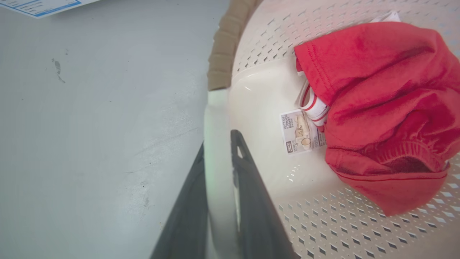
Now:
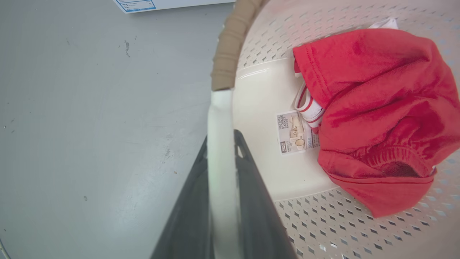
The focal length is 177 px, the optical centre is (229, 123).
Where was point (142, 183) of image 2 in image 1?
[124, 238]
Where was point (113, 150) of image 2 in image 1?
[79, 204]
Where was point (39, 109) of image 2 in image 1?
out of view
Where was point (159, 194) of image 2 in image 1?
[148, 247]
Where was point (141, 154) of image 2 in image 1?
[115, 205]
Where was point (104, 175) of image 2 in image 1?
[76, 233]
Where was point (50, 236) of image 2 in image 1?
out of view
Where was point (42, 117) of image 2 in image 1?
out of view
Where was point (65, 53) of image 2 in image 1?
out of view
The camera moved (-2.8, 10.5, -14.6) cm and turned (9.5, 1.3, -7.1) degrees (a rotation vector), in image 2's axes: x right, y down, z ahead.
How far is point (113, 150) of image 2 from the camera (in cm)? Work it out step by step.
Match in image 1: (79, 204)
Lens distortion: too large to triangulate
Depth ≈ 44.6 cm
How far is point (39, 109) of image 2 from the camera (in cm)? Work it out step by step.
Match in image 1: out of view, so can't triangulate
Depth ≈ 43.7 cm
